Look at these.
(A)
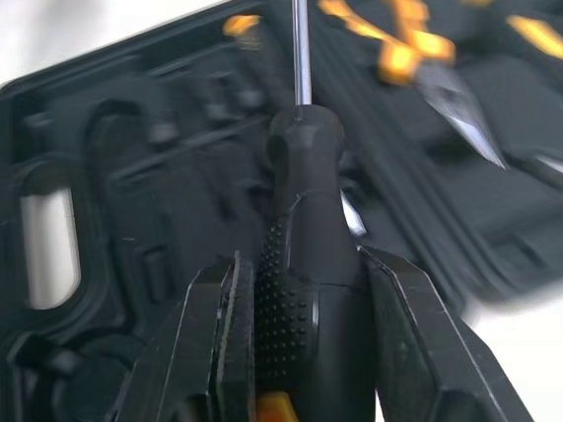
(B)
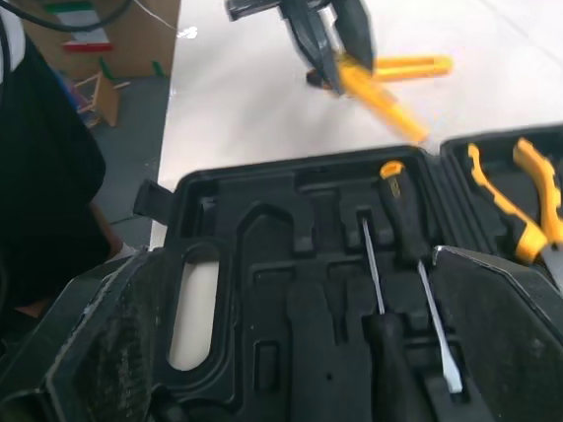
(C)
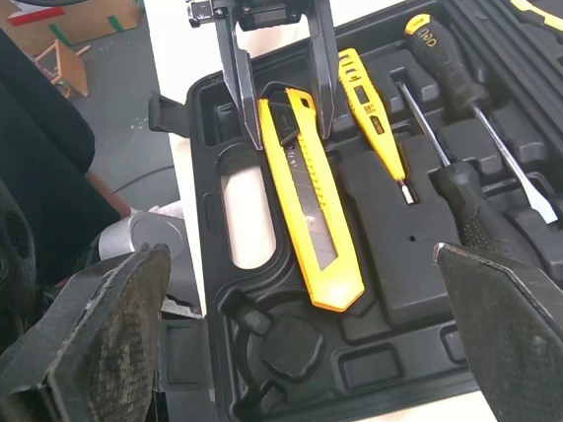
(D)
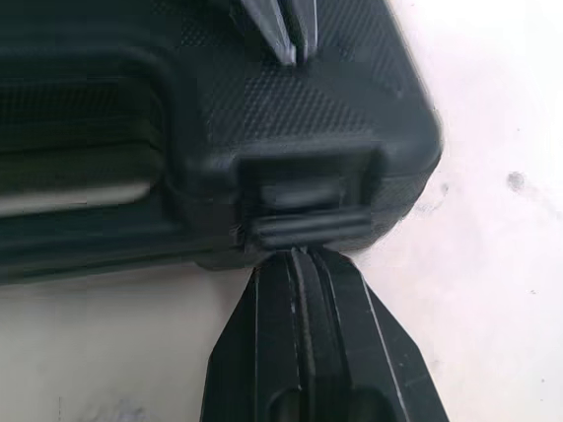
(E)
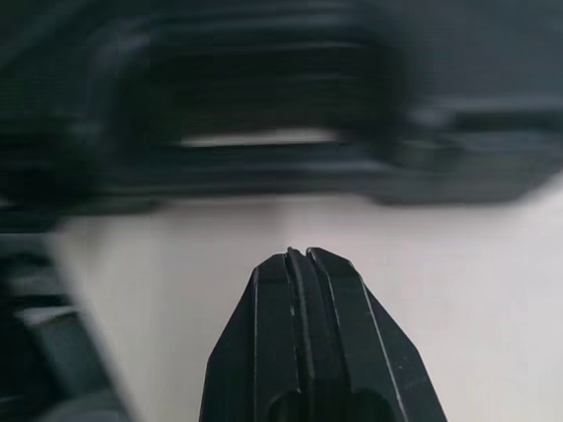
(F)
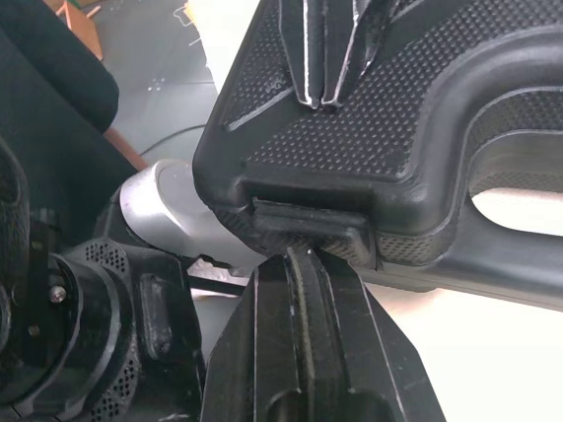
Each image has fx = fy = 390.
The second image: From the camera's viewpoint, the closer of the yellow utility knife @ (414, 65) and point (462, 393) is point (462, 393).
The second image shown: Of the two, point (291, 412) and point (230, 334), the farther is point (230, 334).
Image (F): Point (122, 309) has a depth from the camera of 0.202 m.
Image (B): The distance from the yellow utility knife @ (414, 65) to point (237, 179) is 0.231 m.
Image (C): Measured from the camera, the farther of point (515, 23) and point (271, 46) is point (271, 46).
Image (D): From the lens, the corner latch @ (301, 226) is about 0.086 m away.
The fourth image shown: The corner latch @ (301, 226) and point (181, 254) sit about 0.032 m from each other.
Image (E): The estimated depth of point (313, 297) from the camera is 0.070 m.
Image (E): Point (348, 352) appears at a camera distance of 0.060 m.
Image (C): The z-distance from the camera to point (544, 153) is 0.190 m.
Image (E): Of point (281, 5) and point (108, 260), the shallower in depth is point (281, 5).
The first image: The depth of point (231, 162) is 0.202 m.
